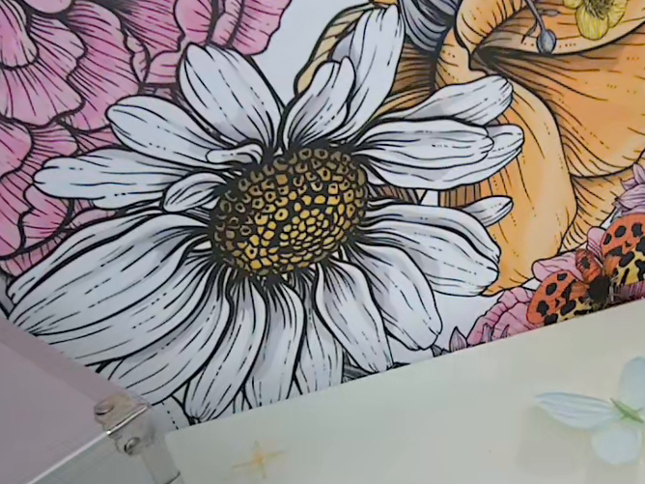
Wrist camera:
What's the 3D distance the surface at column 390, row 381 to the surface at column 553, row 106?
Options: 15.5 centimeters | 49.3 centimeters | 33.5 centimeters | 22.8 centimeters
22.8 centimeters
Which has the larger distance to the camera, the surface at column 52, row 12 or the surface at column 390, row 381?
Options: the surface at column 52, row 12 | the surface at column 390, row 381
the surface at column 390, row 381
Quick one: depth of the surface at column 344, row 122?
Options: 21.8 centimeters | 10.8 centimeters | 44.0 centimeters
44.0 centimeters
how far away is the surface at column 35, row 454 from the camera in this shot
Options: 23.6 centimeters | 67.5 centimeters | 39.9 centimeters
23.6 centimeters
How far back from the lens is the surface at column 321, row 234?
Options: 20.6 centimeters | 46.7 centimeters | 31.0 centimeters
46.7 centimeters
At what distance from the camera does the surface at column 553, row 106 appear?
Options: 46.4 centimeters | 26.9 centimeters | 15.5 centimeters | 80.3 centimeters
46.4 centimeters
